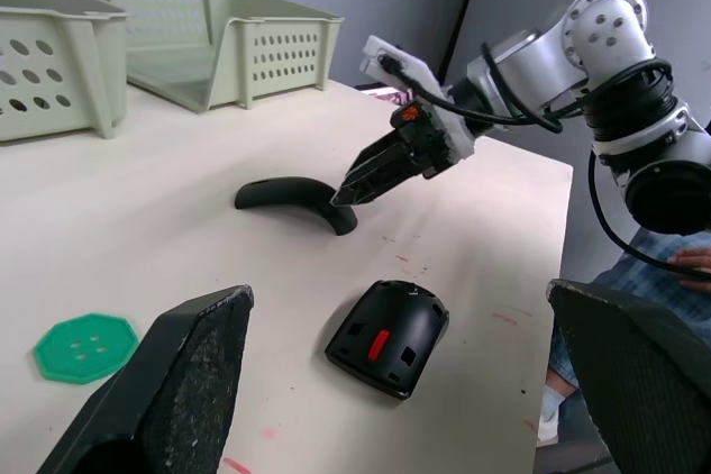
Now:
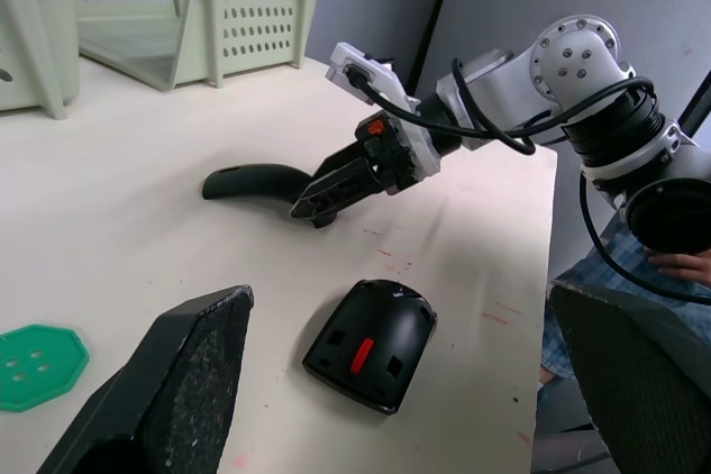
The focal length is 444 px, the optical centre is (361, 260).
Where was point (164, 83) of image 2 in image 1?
[199, 105]
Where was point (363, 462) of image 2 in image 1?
[378, 439]
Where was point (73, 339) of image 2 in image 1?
[125, 326]
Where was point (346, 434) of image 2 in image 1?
[363, 414]
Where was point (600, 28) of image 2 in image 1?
moved
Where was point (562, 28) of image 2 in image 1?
moved
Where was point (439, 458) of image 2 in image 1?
[449, 439]
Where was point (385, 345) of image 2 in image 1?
[400, 336]
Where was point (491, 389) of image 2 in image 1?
[500, 381]
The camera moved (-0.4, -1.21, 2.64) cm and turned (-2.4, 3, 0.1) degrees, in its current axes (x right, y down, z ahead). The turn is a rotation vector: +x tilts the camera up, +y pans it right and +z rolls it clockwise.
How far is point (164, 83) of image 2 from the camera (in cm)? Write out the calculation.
Match in image 1: (199, 105)
Lens distortion: small
Without the rotation = (199, 105) rotated by (2.4, -3, -0.1) degrees = (169, 81)
Disparity in x = 169 − 164 = 5 px, too small to triangulate
Depth ≈ 51.5 cm
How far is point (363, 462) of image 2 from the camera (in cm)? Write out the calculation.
Match in image 1: (378, 439)
Lens distortion: small
Without the rotation = (378, 439) rotated by (2.4, -3, -0.1) degrees = (355, 418)
Disparity in y = 418 − 462 = -44 px
Pixels from centre = 418 − 260 = 158 px
Depth = (focal length × move down − pixels from centre × move ahead) / disparity = (444 × (-1.21) − 158 × 2.64) / (-44) = (-537.24 − 417.12) / (-44) = -954.36 / (-44) = 21.7 cm
